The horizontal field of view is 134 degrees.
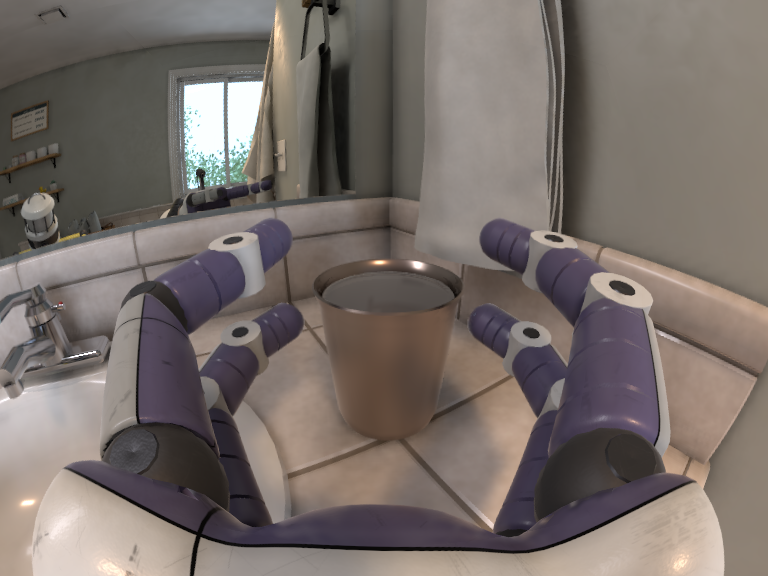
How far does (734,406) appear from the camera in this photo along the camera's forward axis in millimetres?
137

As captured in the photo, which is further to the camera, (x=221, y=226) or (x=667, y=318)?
(x=221, y=226)

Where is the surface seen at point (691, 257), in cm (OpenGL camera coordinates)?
(24.0, 2.4, -17.6)

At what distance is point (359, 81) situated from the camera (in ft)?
1.42

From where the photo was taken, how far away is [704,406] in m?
0.16

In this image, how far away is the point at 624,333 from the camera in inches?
3.01

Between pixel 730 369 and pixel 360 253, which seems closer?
pixel 730 369

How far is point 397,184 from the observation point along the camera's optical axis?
0.51m

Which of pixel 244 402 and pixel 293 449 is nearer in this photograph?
pixel 293 449

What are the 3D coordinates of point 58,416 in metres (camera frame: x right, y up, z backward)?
(-0.383, -0.151, -0.229)

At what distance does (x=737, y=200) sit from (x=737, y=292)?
6.8cm

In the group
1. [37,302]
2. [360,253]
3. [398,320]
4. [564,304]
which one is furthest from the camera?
[360,253]

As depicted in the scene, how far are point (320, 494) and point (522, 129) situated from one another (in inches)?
12.15

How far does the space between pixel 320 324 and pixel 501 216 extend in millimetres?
265

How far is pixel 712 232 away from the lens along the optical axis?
15.6cm

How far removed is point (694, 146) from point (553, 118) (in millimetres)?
120

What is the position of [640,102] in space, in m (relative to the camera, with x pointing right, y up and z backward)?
(0.209, 0.151, -0.180)

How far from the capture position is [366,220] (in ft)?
1.66

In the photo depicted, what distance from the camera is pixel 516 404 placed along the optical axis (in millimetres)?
272

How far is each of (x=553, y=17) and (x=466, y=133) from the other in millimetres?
138

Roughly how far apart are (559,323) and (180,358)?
31.5 cm

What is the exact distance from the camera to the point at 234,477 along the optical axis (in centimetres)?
10.1

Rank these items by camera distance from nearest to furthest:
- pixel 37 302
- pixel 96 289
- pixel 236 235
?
1. pixel 236 235
2. pixel 37 302
3. pixel 96 289
